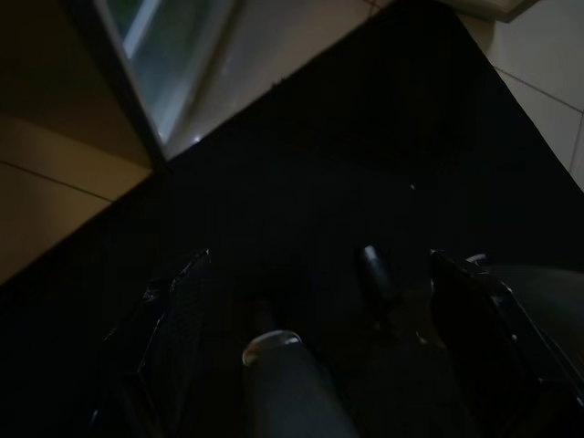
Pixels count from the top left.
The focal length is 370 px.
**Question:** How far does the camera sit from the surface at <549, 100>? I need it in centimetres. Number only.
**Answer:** 86.4

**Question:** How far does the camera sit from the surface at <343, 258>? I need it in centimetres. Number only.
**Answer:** 69.8

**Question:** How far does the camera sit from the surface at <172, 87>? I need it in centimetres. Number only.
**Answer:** 55.8

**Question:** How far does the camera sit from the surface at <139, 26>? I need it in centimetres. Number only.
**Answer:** 37.7

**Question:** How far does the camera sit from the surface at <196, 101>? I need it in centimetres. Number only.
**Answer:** 67.1

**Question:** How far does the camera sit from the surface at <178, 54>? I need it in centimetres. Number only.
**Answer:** 52.5

